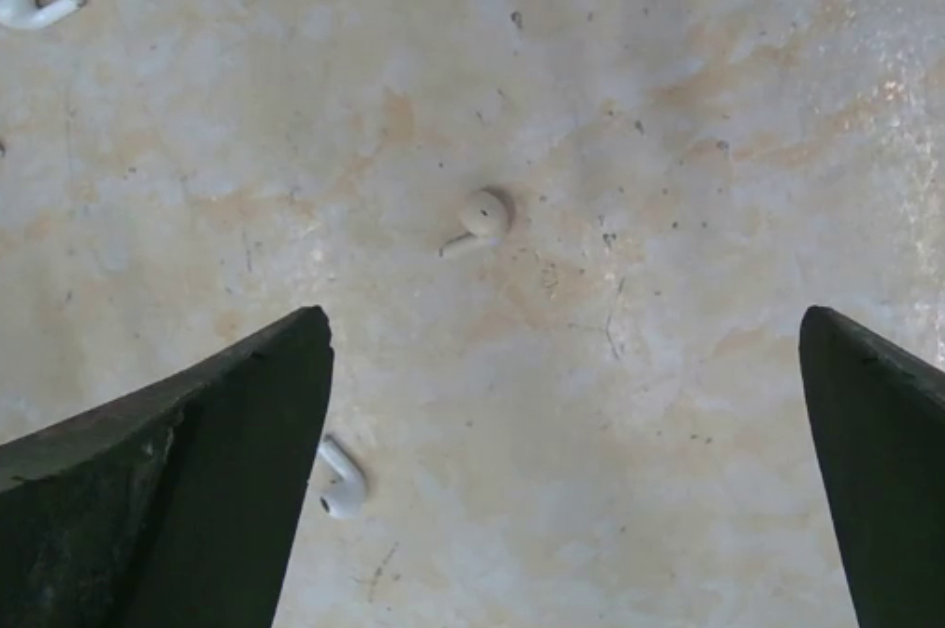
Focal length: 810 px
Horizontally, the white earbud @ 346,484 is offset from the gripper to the left.
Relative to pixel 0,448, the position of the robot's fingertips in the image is higher.
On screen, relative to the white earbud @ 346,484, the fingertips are higher.
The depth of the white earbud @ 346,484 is 323 mm.
